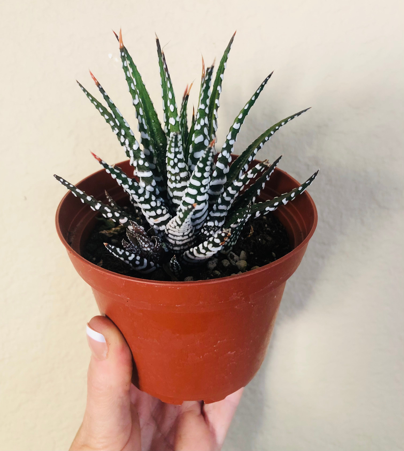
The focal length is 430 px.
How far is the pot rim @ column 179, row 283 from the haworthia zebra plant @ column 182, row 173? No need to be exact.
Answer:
4 cm
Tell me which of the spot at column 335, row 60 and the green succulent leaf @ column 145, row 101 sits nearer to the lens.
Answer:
the green succulent leaf @ column 145, row 101
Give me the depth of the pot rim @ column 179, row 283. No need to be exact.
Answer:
15 cm
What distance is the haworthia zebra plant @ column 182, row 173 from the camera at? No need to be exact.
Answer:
17 cm
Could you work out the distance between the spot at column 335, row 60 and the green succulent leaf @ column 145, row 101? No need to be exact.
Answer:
10 cm
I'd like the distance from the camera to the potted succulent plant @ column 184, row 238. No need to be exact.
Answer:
18 cm
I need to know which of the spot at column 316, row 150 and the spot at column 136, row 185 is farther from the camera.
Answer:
the spot at column 316, row 150
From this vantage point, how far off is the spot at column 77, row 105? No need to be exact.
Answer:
24 cm
